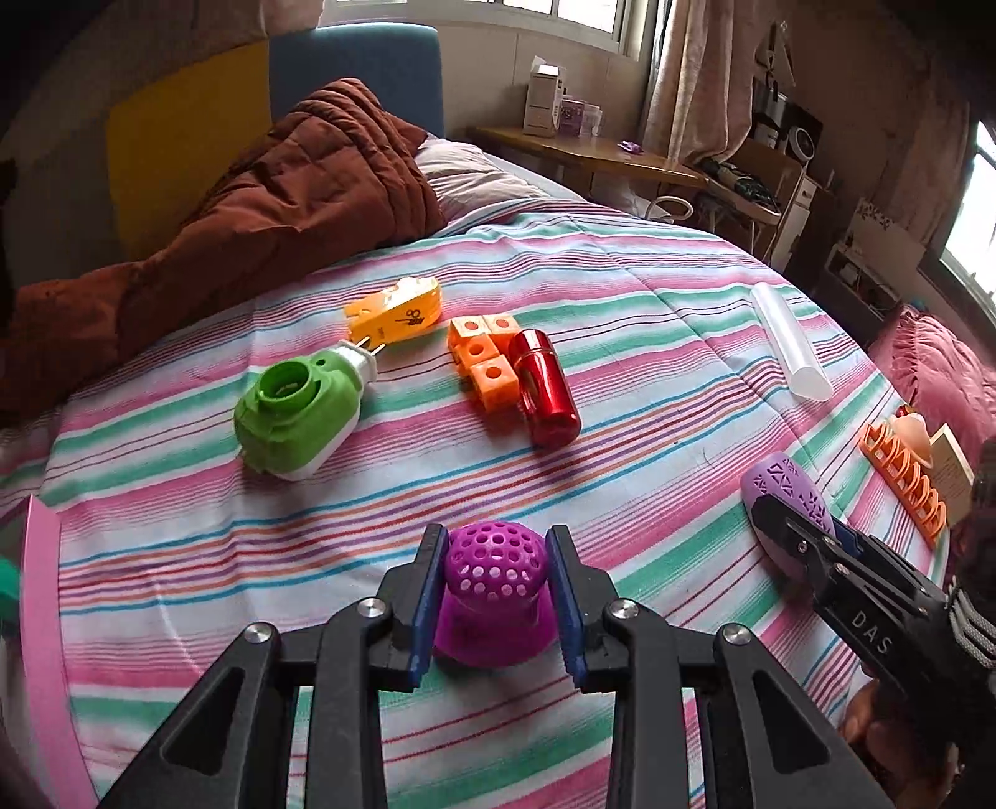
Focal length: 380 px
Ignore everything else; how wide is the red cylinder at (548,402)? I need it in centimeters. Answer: 2.4 centimeters
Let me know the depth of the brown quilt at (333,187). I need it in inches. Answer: 10.8 inches
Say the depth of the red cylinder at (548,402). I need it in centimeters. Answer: 18.4 centimeters
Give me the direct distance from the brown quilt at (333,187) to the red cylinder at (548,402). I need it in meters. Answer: 0.289 meters
